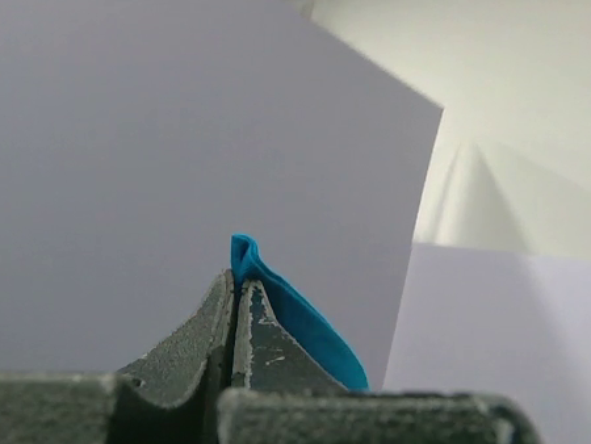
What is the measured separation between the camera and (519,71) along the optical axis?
3.771 feet

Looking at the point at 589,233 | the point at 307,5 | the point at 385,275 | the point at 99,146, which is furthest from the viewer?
the point at 307,5

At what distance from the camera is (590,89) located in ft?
3.33

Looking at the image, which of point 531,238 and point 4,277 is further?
point 531,238

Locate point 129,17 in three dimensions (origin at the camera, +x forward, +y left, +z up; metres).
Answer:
(0.767, 0.253, 0.311)

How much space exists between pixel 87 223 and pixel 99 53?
9.99 inches

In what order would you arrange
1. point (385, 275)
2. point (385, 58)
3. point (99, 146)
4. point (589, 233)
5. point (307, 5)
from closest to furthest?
point (99, 146), point (589, 233), point (385, 275), point (385, 58), point (307, 5)

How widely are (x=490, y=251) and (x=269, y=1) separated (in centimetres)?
62.7

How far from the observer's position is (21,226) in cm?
69.3

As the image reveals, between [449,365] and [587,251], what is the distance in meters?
0.33

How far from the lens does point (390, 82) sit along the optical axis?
1099 millimetres

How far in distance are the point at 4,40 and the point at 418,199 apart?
33.76 inches

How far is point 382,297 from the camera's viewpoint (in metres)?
1.13

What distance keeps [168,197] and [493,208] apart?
687 millimetres

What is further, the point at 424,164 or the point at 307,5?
the point at 307,5

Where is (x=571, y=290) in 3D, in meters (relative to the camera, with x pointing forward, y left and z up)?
(0.883, -0.461, -0.115)

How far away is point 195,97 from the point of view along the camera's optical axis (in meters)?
0.84

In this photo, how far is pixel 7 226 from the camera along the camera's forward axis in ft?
2.24

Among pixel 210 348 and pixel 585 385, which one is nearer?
pixel 210 348

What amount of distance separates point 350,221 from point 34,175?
59.7cm

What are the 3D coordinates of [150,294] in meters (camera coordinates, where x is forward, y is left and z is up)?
(0.807, 0.232, -0.116)

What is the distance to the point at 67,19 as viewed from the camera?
71.5 cm

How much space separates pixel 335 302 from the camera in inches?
41.22
